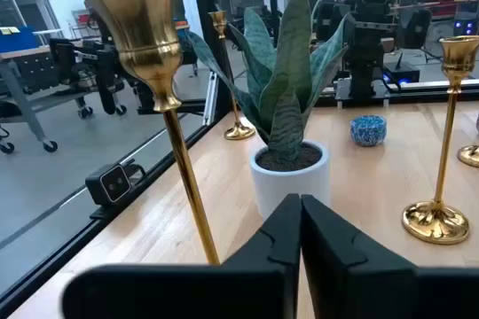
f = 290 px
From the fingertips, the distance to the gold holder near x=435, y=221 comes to 25.7 cm.
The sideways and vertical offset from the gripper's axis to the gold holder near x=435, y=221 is 15.9 cm to the right and 11.6 cm down.
